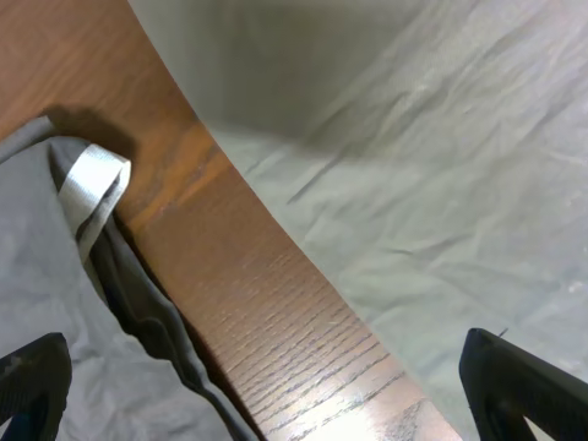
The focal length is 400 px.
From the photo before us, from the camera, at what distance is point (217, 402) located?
0.818 ft

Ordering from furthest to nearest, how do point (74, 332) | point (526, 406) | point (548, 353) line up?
1. point (74, 332)
2. point (548, 353)
3. point (526, 406)

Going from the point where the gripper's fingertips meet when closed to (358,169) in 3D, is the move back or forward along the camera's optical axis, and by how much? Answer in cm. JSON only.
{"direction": "forward", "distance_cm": 13.2}

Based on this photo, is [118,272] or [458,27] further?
[118,272]

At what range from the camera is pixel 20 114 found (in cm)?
26.0

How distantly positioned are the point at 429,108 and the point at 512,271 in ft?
0.32

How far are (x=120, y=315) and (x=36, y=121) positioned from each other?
145 mm

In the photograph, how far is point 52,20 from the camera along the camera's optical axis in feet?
0.84

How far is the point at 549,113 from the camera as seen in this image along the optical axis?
21.0cm

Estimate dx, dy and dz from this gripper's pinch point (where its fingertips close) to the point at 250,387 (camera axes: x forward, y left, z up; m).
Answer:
(0.153, 0.020, -0.070)

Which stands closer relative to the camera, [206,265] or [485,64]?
[485,64]

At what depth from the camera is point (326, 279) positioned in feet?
0.79

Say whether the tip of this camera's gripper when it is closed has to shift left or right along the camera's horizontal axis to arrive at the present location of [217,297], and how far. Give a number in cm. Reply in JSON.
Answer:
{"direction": "left", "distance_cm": 4.1}

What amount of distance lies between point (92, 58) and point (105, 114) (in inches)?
1.56

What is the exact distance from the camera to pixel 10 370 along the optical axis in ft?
0.24

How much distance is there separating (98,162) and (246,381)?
16.3 cm

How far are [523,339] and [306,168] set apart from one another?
0.15 meters

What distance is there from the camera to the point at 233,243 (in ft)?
0.81

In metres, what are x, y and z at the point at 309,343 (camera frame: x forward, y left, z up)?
(0.243, -0.009, -0.075)

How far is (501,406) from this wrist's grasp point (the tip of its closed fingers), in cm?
5.1

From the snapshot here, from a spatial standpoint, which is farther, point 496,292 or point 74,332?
point 74,332

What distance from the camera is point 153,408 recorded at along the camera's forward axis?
0.25 m

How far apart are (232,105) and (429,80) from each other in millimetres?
111

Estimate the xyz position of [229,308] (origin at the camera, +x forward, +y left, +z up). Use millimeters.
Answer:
(247, 41, -55)

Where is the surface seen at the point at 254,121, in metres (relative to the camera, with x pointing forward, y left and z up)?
(0.236, 0.024, 0.059)

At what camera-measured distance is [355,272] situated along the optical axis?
0.23 meters

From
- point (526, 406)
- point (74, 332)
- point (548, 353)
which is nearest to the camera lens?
point (526, 406)
